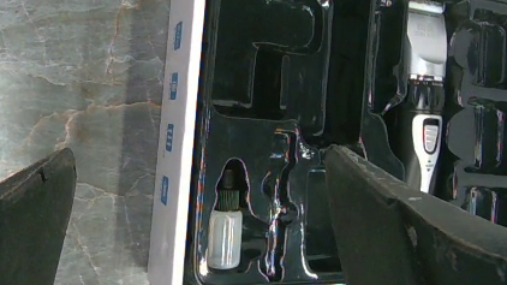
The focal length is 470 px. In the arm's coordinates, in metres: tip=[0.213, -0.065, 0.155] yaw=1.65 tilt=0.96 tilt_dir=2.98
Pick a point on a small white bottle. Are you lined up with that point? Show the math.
Small white bottle: at (226, 219)
Where the gripper would land if it went straight down: (124, 140)
Offset right in the image ≈ 0.047 m
Offset up in the image ≈ -0.042 m
Image right, in the arm's axes = (cos(yaw), sin(yaw)) = (cos(1.65), sin(1.65)) = (-0.079, 0.997)
Image up, in the arm's axes = (-sin(yaw), cos(yaw)) = (-0.997, -0.079)
Move = offset right × image right + offset up × image up = 0.047 × (-0.079, 0.997) + (-0.042) × (-0.997, -0.079) = (0.038, 0.050) m
Goal = tip + move = (0.213, -0.065) + (0.038, 0.050) = (0.251, -0.015) m
Length of the move = √(0.038² + 0.050²) = 0.063 m
Lined up (within 0.02 m)? 0.063 ≥ 0.02, so no
